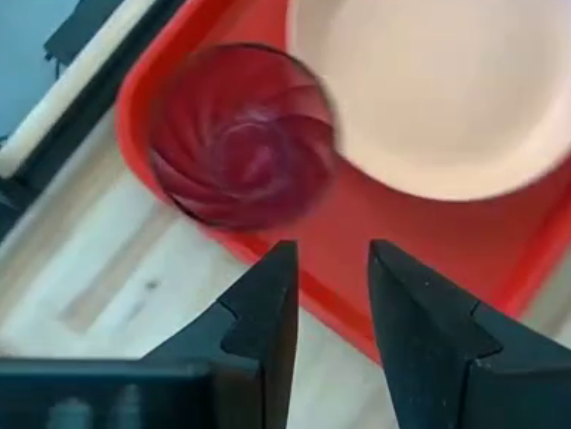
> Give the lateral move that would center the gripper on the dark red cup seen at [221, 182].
0.046 m left
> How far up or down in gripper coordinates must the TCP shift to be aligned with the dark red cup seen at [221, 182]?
0.024 m down
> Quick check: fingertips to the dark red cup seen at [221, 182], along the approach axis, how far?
0.118 m
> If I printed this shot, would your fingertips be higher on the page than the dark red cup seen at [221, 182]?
no
